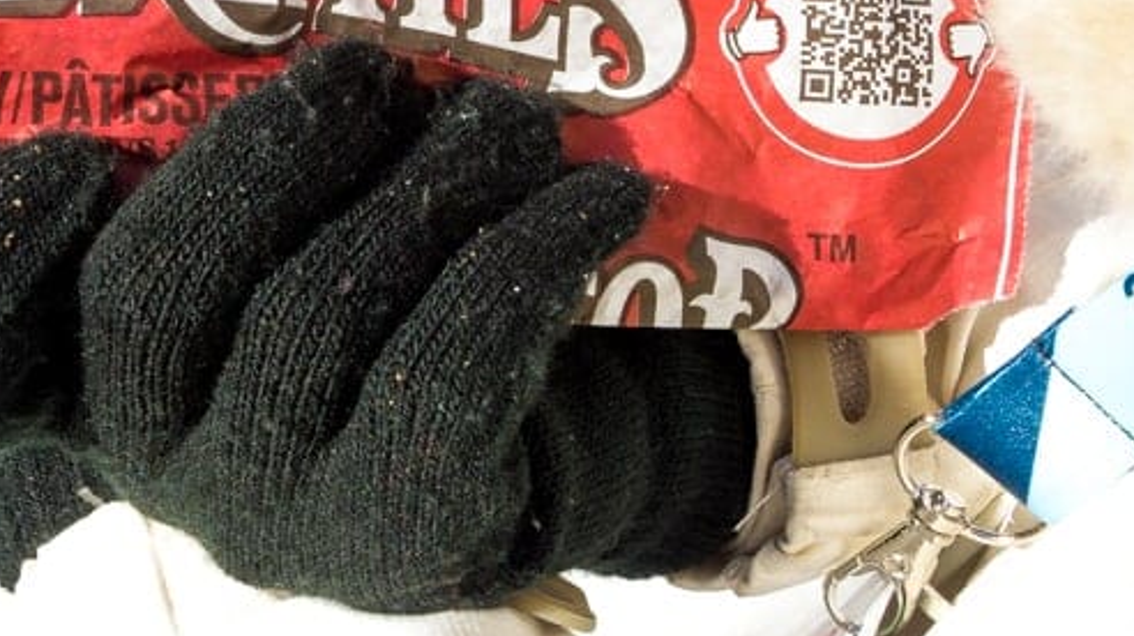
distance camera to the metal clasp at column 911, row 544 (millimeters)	379
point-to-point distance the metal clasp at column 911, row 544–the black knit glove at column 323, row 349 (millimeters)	122
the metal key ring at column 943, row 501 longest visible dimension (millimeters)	25
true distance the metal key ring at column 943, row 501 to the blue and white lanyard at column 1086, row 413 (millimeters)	53
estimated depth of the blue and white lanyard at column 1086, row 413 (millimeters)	321
